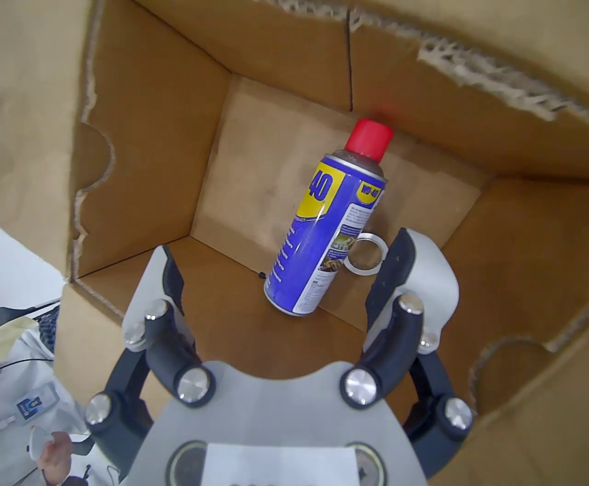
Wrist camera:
Q: Need depth of the box near (151, 138) from the camera.
A: I'd say 7.5in.
Q: Need depth of the red-capped blue-and-yellow spray can near (317, 230) from the camera.
A: I'd say 7.5in.
Q: Need depth of the point at (50, 189) from the camera.
A: I'd say 6.2in.
Q: Need depth of the point at (344, 173) from the camera.
A: I'd say 6.8in.
Q: Need depth of the point at (257, 292) from the camera.
A: I'd say 10.6in.
